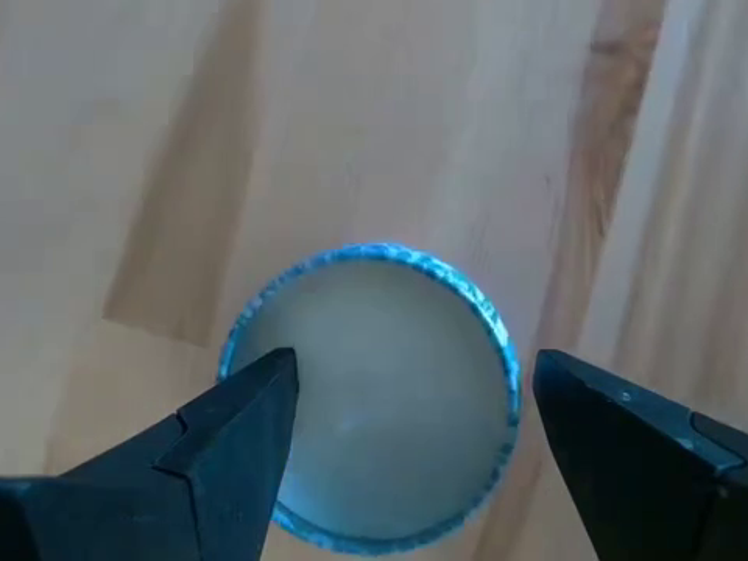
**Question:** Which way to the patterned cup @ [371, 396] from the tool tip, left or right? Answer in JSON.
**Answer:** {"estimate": "left"}

